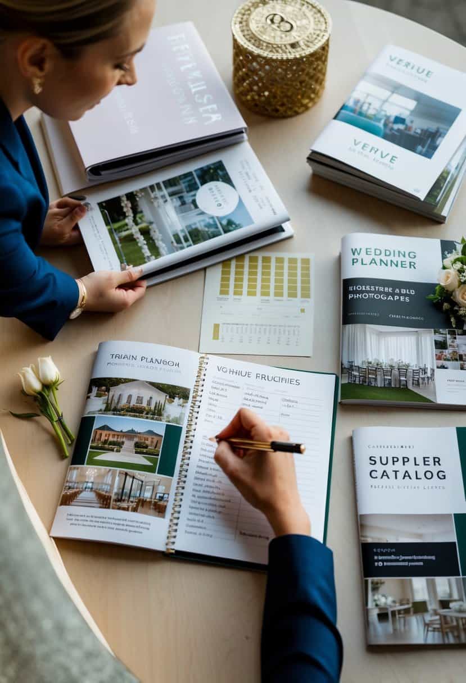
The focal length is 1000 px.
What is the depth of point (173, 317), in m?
1.174
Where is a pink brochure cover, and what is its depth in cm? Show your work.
Pixel: (160, 101)
Endpoints: (79, 151), (215, 67)
Size in the image = √((215 − 79)² + (151 − 67)²) = 160 px
Real size ≈ 20.4 cm
Distance from the camera = focal length × real size ÷ size in the image = 1000 × 20.4 ÷ 160 = 127.5 cm
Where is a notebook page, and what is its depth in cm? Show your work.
Pixel: (210, 486)
Endpoints: (212, 553), (288, 370)
Size in the image = √((288 − 212)² + (553 − 370)²) = 198 px
Real size ≈ 21.1 cm
Distance from the camera = focal length × real size ÷ size in the image = 1000 × 21.1 ÷ 198 = 106.6 cm
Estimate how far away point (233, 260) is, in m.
1.213
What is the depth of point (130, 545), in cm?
101.6
